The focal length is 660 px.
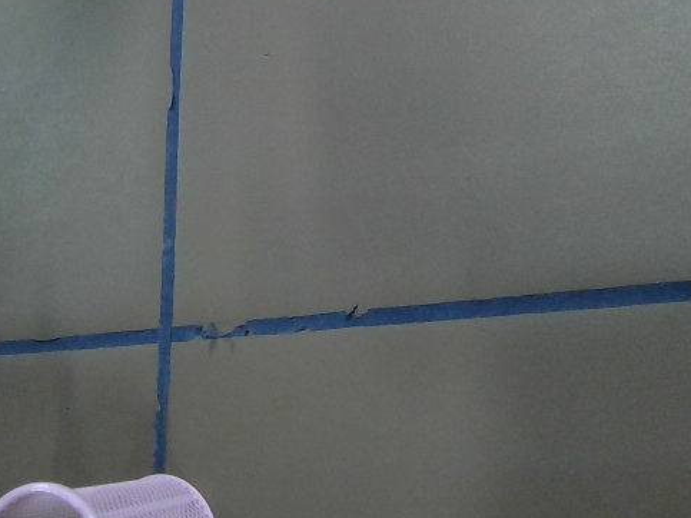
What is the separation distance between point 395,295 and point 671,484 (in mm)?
161

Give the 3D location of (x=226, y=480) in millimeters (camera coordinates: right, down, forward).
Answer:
(-69, 128, 389)

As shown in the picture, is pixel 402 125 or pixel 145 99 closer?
pixel 402 125

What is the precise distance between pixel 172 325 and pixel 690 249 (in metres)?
0.301

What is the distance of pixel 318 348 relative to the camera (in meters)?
0.386

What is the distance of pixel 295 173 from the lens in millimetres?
416

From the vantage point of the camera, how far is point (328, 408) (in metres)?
0.376

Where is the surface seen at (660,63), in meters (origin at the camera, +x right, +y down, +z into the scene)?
(0.167, -0.104, 0.349)

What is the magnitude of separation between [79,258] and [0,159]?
126 millimetres

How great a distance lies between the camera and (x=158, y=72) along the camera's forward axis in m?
0.476

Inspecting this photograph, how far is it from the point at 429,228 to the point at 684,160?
0.441 ft

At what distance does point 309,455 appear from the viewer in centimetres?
37.5

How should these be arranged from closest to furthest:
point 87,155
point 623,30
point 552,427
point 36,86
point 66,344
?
point 552,427 → point 623,30 → point 66,344 → point 87,155 → point 36,86

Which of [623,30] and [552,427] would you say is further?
[623,30]

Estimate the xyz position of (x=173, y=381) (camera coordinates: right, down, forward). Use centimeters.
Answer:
(-10.8, 7.7, 41.6)

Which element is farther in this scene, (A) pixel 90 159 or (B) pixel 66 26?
(B) pixel 66 26

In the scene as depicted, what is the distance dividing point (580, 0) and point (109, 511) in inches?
14.46

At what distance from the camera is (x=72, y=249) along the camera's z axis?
47.0 cm

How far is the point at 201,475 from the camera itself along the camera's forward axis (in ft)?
1.299

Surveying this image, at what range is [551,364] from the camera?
0.339 m

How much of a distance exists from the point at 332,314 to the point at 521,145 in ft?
0.471

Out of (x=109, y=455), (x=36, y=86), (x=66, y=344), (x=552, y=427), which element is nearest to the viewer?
(x=552, y=427)

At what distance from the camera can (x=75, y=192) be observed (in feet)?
1.577
